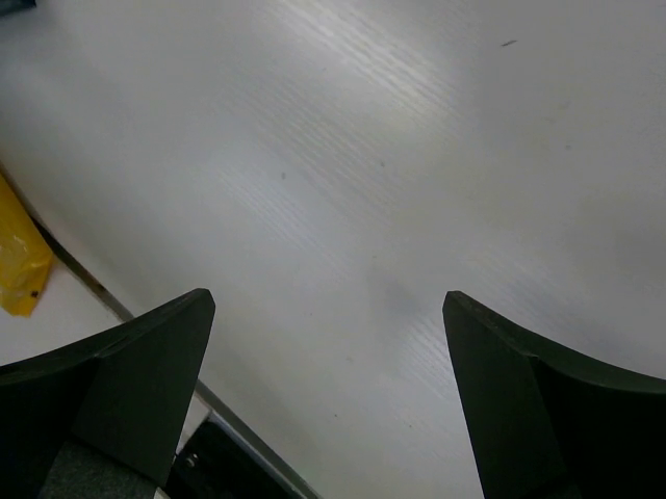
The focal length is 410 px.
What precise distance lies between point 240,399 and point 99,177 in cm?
22.4

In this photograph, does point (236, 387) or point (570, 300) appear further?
point (236, 387)

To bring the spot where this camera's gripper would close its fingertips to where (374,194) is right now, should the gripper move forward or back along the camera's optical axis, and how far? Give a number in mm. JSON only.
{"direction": "forward", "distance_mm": 118}

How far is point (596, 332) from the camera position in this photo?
238 millimetres

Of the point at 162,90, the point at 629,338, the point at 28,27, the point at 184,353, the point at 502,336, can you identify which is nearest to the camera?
the point at 502,336

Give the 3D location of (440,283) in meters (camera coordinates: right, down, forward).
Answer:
(0.064, 0.024, 0.264)

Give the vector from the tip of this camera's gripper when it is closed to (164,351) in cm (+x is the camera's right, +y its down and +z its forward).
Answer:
(-4.2, 1.0, -3.9)

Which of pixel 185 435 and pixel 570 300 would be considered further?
pixel 185 435

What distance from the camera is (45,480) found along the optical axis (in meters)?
0.070

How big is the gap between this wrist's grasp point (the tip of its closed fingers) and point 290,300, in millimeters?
161

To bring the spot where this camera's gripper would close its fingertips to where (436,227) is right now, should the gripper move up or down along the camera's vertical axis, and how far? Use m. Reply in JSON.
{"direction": "up", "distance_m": 0.031}

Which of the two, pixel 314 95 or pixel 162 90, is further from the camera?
pixel 162 90

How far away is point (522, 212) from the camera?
0.239m

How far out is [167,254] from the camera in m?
0.337

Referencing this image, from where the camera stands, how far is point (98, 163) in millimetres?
343

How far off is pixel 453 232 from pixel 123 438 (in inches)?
8.23

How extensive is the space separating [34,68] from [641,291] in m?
0.481

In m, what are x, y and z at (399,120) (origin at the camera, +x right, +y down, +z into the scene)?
(0.035, -0.078, 0.252)

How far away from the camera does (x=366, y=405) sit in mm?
302

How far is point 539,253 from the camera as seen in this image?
24.0 centimetres

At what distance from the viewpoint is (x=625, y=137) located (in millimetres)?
214

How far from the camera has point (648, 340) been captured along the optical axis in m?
0.230

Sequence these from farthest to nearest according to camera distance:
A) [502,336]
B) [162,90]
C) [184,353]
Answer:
1. [162,90]
2. [184,353]
3. [502,336]

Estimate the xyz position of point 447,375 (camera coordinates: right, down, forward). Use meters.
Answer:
(0.071, 0.088, 0.276)

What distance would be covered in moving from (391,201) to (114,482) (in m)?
0.210

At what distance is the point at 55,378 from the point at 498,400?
0.304 ft

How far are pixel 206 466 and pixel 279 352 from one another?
141mm
